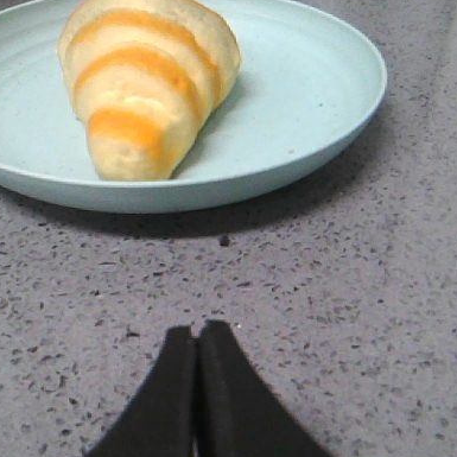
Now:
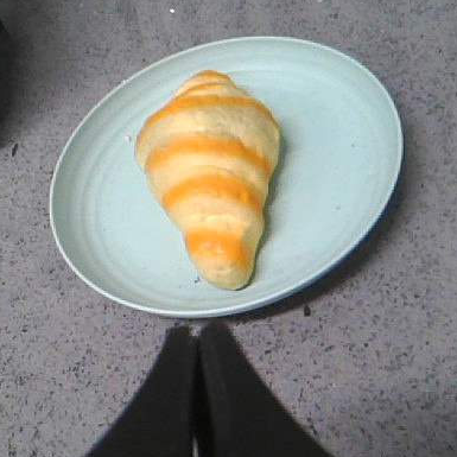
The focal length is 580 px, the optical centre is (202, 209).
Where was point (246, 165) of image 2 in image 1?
[193, 59]
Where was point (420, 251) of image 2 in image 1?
[385, 209]
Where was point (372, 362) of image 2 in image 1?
[299, 309]
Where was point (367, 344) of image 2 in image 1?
[297, 289]
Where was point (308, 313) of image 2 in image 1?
[225, 244]
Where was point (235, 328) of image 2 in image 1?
[121, 242]
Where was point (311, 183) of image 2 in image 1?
[264, 126]
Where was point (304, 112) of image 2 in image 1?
[271, 70]
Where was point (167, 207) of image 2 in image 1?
[79, 88]
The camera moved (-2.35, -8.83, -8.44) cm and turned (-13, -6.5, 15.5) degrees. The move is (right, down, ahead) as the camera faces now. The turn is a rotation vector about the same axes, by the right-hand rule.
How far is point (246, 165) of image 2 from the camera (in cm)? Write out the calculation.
In image 1: (193, 59)
Lens distortion: small
With the camera's turn undone = (193, 59) rotated by (13, 6.5, -15.5) degrees = (198, -92)
Disparity in y = -92 - 165 = -257 px
Pixels from centre = -92 - 209 = -301 px
Depth = (focal length × move down - pixels from centre × move ahead) / disparity = (580 × (-8.83) - (-301) × (-8.44)) / (-257) = (-5121.4 - 2540.44) / (-257) = -7661.84 / (-257) = 29.8 cm
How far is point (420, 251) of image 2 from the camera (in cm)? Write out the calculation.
In image 1: (385, 209)
Lens distortion: small
With the camera's turn undone = (385, 209) rotated by (13, 6.5, -15.5) degrees = (442, 10)
Disparity in y = 10 - 251 = -241 px
Pixels from centre = 10 - 209 = -199 px
Depth = (focal length × move down - pixels from centre × move ahead) / disparity = (580 × (-8.83) - (-199) × (-8.44)) / (-241) = (-5121.4 - 1679.56) / (-241) = -6800.96 / (-241) = 28.2 cm
